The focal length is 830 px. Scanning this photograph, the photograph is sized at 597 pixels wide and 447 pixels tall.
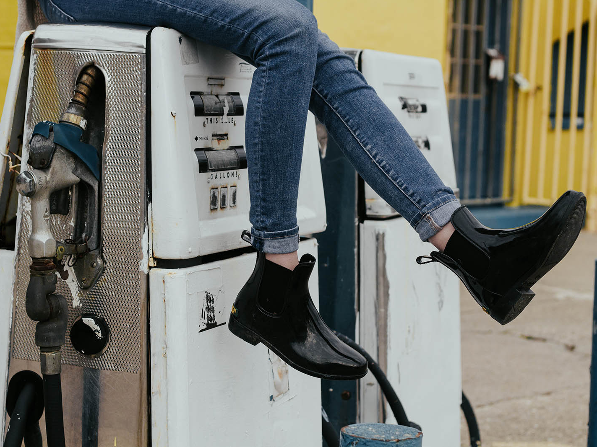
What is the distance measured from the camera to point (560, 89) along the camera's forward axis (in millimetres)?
8423

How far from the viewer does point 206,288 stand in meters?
1.86

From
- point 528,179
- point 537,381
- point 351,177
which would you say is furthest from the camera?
point 528,179

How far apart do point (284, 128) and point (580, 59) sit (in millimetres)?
7756

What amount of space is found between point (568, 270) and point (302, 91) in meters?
5.44

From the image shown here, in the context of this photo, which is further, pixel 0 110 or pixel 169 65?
pixel 0 110

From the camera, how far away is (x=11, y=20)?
6.82m

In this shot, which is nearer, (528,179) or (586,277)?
(586,277)

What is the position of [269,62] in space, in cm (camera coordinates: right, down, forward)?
(-6, -35, 179)

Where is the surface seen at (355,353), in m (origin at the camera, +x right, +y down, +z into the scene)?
(0.13, 0.30, 1.87)

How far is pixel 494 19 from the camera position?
330 inches

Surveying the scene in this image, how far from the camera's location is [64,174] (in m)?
1.76

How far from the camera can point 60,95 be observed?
1.86m

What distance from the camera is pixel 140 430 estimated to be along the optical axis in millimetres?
1809

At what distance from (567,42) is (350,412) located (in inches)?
275

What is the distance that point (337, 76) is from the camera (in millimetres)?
1953

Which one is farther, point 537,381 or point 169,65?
point 537,381

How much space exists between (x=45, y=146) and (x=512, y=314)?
1060 mm

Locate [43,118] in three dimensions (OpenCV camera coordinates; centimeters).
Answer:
(-58, -24, 188)

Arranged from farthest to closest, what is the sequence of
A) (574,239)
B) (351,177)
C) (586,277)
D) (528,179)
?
1. (528,179)
2. (586,277)
3. (351,177)
4. (574,239)

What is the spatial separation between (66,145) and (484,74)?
7.14 meters

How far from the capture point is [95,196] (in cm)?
183

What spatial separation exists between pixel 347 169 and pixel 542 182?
635 cm
